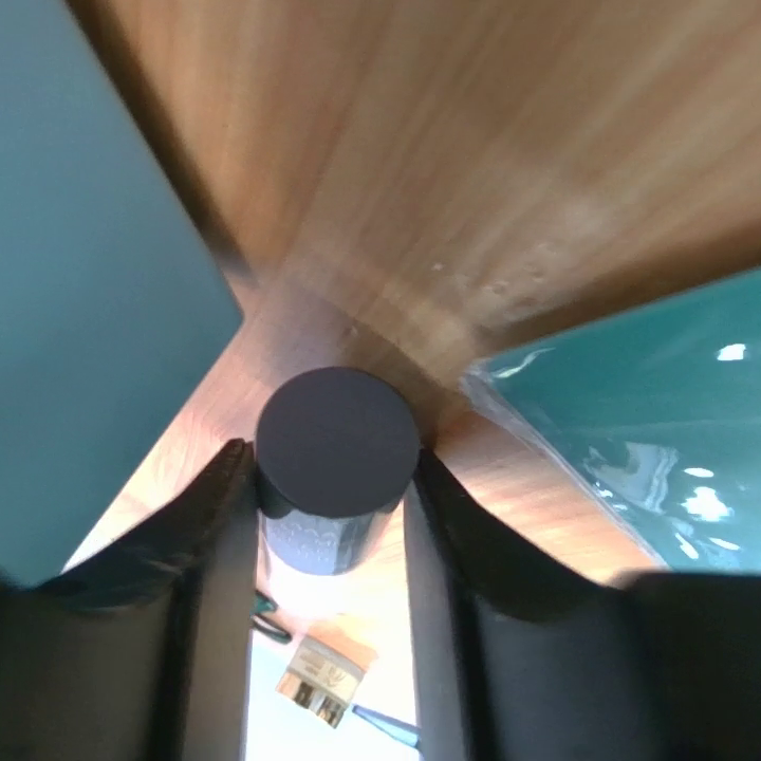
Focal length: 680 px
Measured across, the round dark cap comes to 30 millimeters.
From where the picture was taken, the round dark cap is about 127 millimeters away.
